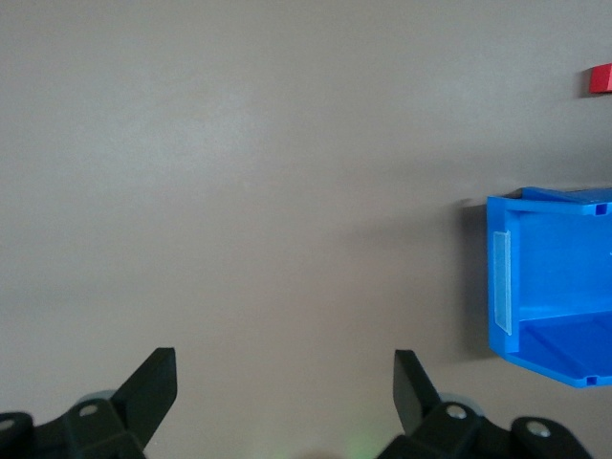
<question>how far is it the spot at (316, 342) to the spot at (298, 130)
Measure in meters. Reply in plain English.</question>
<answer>The distance of the spot at (316, 342) from the spot at (298, 130) is about 0.345 meters.</answer>
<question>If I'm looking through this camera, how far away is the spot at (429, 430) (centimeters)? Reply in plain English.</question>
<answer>From the lens, the spot at (429, 430) is about 9.8 centimeters away.</answer>
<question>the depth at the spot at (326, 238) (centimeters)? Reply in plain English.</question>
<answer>The z-distance from the camera to the spot at (326, 238) is 58.4 centimeters.</answer>
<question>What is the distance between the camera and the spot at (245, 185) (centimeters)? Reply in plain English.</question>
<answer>In this image, the depth of the spot at (245, 185) is roughly 56.7 centimeters.</answer>
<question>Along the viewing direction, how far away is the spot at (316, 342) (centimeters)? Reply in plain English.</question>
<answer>Looking through the camera, the spot at (316, 342) is about 62.1 centimeters away.</answer>
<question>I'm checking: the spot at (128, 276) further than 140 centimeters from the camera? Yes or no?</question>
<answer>No</answer>
